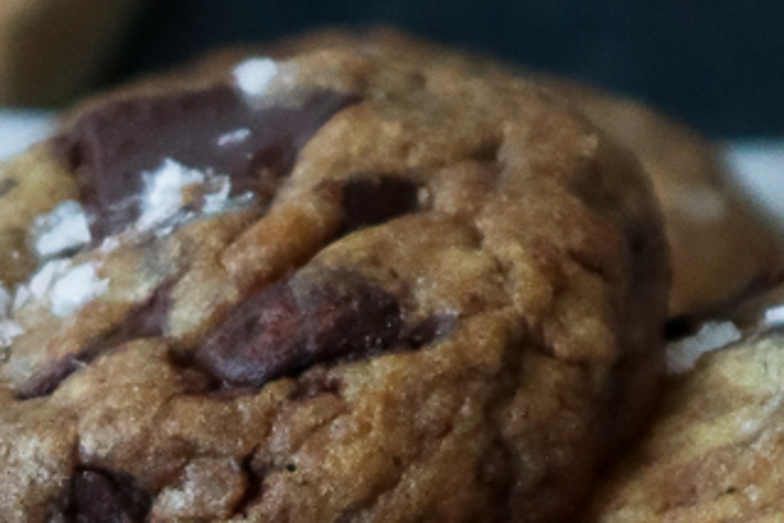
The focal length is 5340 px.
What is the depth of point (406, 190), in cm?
41.6
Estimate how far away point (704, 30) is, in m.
0.630
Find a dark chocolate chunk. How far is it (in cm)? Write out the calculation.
Location: (190, 141)
Endpoints: (70, 163), (352, 104)
Apparent size = sqrt((352 - 70)**2 + (163 - 104)**2) = 288 px
Real size ~ 2.3 cm
Depth = focal length * real size / apparent size = 5340 * 2.3 / 288 = 42.6 cm
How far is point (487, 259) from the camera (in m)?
0.408
